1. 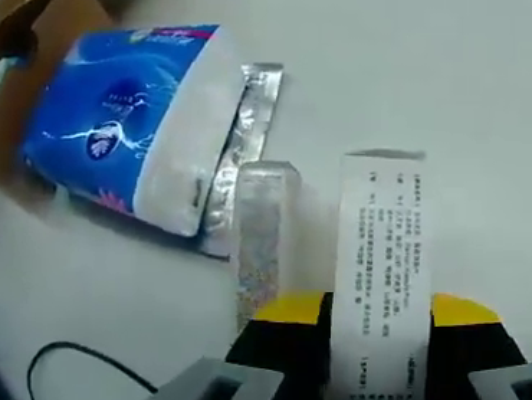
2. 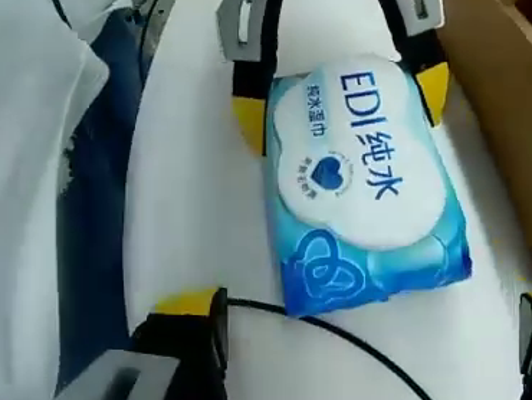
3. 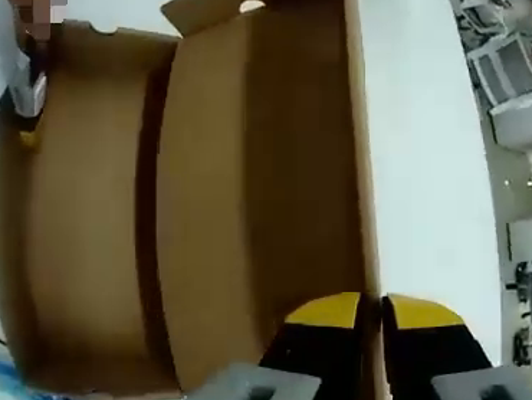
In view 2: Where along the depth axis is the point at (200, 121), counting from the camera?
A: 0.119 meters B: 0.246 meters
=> B: 0.246 meters
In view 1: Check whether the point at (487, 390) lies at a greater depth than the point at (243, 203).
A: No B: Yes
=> A: No
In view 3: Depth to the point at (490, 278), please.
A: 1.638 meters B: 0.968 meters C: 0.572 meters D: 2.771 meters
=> C: 0.572 meters
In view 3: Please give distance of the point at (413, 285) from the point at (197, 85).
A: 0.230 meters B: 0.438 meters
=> B: 0.438 meters
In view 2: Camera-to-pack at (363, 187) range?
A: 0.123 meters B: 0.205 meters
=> A: 0.123 meters
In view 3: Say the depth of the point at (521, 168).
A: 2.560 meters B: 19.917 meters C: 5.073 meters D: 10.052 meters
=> A: 2.560 meters
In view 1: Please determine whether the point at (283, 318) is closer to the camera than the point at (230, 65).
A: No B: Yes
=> B: Yes
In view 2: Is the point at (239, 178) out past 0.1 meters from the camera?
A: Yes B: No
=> A: Yes
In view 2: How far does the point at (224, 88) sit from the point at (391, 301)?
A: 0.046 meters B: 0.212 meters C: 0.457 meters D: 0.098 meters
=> B: 0.212 meters
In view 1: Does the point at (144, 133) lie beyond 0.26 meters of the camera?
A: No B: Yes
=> A: No
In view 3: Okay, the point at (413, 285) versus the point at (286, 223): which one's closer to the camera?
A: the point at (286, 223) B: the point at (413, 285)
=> A: the point at (286, 223)
